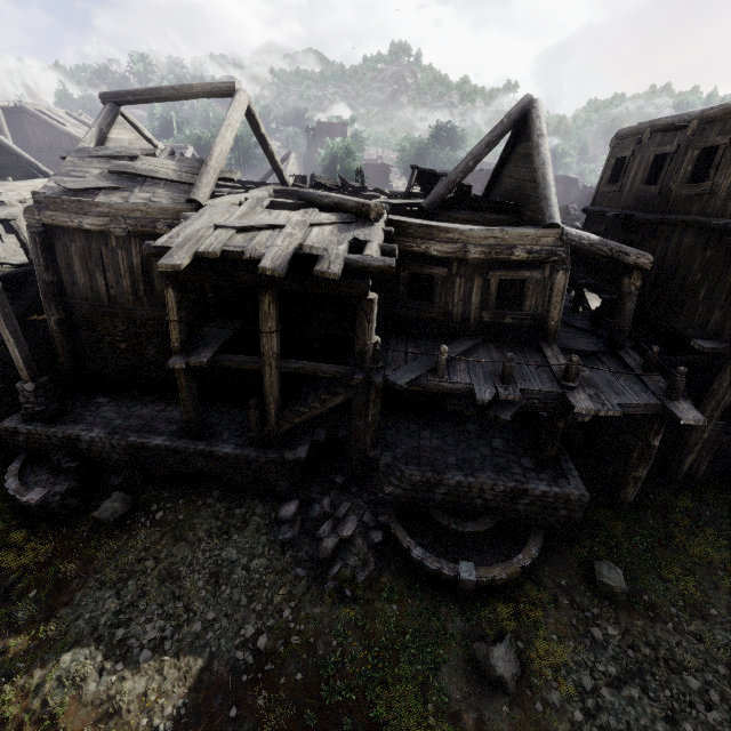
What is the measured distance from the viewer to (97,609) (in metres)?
7.96

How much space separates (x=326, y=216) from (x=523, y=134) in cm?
789

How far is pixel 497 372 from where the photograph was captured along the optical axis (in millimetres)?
9023

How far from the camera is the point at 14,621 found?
7.74 meters

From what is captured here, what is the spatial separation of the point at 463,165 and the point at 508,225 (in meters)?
2.31

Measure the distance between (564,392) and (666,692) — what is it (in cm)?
595

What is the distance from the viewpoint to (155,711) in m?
6.74

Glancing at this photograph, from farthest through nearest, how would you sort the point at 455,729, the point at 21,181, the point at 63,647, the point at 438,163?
1. the point at 438,163
2. the point at 21,181
3. the point at 63,647
4. the point at 455,729

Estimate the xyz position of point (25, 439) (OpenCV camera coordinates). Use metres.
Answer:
(-9.79, 2.12, 10.53)

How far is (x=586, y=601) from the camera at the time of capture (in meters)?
8.23

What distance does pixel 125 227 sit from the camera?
9.91 meters

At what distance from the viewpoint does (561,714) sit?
6746mm

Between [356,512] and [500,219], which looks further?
[500,219]

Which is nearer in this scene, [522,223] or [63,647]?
[63,647]

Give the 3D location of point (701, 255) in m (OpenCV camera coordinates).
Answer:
(9.43, -3.09, 10.24)

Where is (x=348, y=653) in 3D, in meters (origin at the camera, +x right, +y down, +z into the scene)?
(-0.33, 5.83, 7.39)

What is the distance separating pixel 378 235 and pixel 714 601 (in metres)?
11.3

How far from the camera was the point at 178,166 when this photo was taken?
10578 mm

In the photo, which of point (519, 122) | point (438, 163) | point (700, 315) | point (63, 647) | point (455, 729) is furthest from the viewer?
point (438, 163)

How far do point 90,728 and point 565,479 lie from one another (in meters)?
10.9

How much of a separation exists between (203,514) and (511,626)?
307 inches

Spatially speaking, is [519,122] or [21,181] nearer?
[519,122]

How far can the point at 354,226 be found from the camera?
8734 mm
